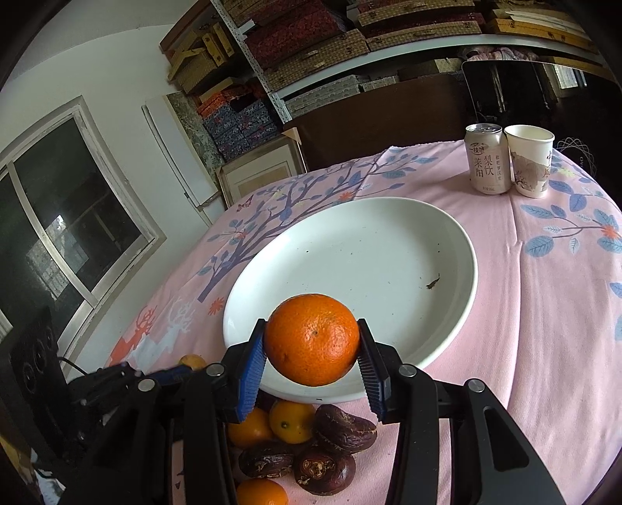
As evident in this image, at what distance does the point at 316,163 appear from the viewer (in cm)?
116.3

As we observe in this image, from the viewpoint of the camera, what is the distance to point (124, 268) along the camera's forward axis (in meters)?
1.078

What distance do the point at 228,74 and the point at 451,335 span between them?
1796 mm

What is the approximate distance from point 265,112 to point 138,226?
1.003 meters

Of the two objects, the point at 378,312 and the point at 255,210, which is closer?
the point at 378,312

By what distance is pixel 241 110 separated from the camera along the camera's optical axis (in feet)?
3.907

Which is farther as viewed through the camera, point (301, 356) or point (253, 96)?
point (253, 96)

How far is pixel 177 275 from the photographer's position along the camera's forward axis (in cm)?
47.9

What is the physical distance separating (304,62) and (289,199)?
2.755ft

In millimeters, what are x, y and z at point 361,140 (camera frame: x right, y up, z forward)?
(228, 582, 997)

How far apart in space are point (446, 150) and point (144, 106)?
161.8 centimetres

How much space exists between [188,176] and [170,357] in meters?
1.364

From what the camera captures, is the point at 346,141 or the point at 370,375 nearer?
the point at 370,375

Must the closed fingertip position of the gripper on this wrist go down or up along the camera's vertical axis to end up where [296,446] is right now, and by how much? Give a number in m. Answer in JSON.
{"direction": "down", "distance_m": 0.088}

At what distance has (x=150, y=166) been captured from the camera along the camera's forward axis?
1094mm

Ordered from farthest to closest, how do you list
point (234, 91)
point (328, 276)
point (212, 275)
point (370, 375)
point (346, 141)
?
point (234, 91), point (346, 141), point (212, 275), point (328, 276), point (370, 375)

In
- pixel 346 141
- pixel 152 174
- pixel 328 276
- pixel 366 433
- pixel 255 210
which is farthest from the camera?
pixel 152 174

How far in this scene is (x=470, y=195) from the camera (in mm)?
269

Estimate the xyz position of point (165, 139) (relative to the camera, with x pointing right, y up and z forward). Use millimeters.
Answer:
(-911, 777, 1128)

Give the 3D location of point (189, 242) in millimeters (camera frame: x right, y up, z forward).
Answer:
(-767, 138, 1353)

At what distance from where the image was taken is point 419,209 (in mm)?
247

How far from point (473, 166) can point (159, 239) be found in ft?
4.940

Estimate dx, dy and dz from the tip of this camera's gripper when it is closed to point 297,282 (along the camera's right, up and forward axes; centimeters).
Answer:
(-1.9, 1.5, 15.4)

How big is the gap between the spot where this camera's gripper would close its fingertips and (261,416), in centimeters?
8.8

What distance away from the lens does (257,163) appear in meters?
1.256

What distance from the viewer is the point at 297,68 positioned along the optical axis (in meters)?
0.847

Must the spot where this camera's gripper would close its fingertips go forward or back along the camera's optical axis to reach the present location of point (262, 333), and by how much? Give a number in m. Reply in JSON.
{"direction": "back", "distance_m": 0.022}
